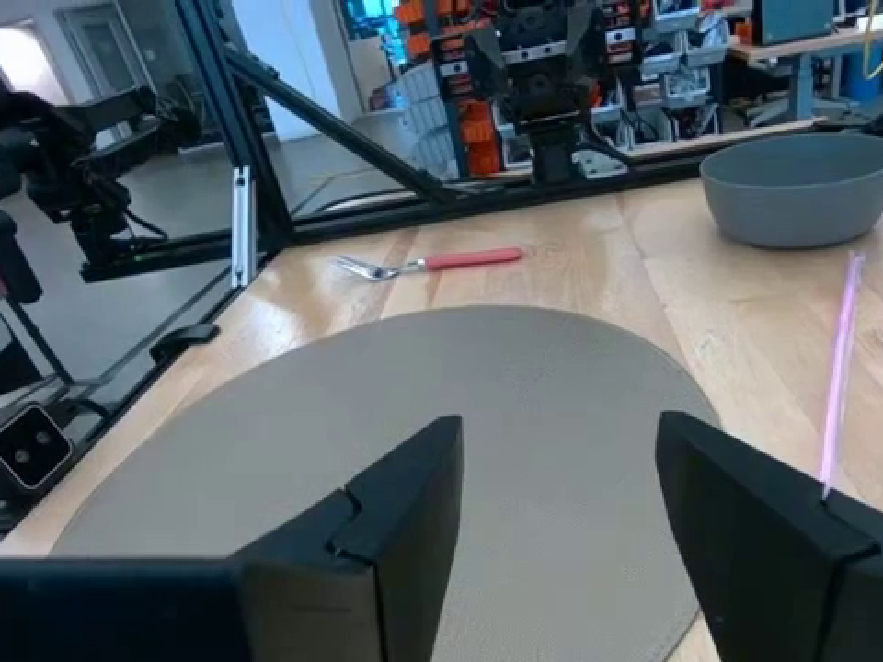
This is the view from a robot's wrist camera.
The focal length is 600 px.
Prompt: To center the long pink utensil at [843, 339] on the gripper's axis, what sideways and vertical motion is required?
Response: It's 210 millimetres to the right and 80 millimetres down in the gripper's frame.

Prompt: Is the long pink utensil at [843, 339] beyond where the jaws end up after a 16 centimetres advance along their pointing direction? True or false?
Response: true

